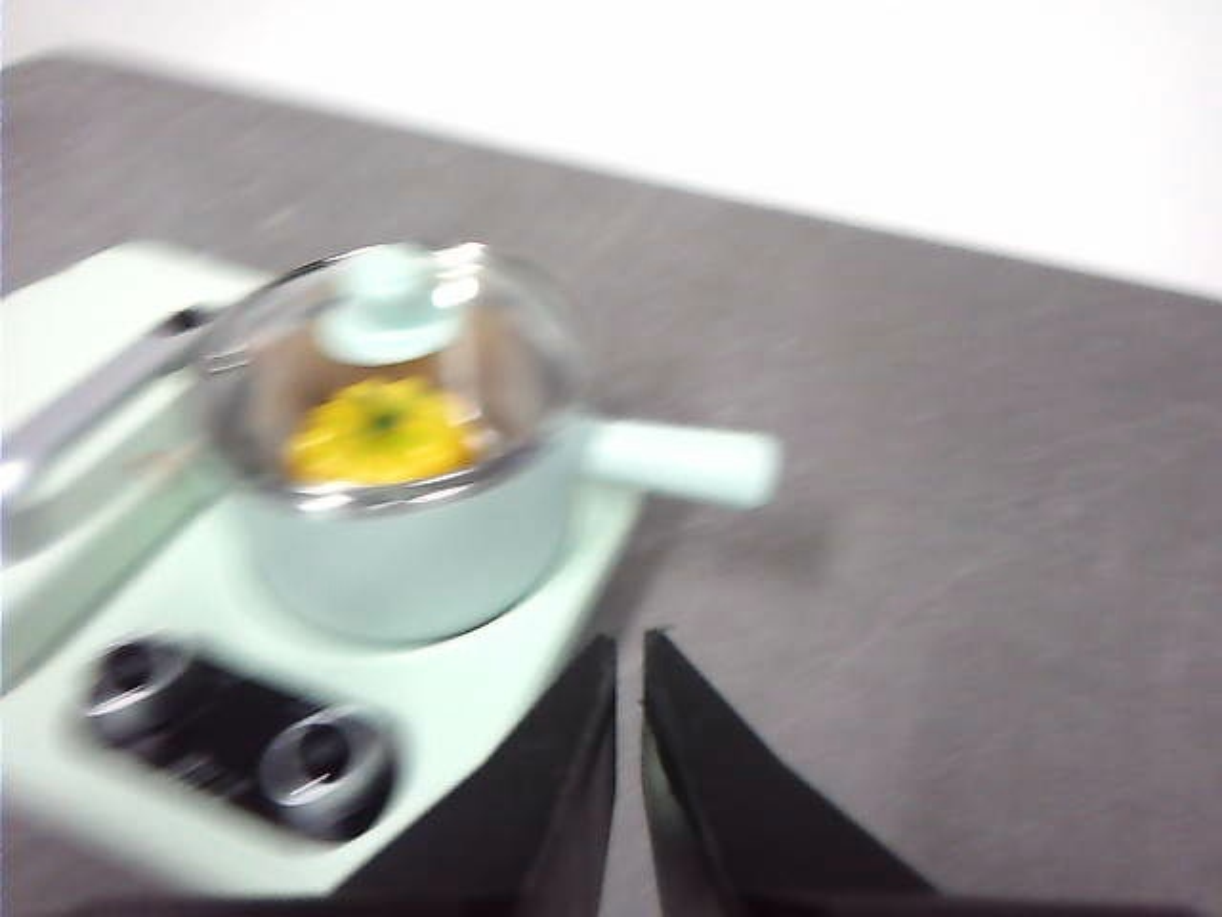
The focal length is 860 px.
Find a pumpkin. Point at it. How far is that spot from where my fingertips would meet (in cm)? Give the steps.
Where the fingertips would meet: at (633, 662), depth ≈ 12.3 cm
Pumpkin: at (384, 432), depth ≈ 37.3 cm
Forward = object depth - fingertip depth = 37.3 - 12.3 = 25.0 cm
Right of the fingertips ≈ -10.6 cm
Down from the fingertips ≈ -4.0 cm
Total distance = √(forward² + right² + down²) = √(25.0² + (-10.6)² + (-4.0)²) = 27.4 cm
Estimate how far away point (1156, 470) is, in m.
0.537
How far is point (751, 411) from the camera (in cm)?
55.8
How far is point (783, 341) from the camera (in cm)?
61.5
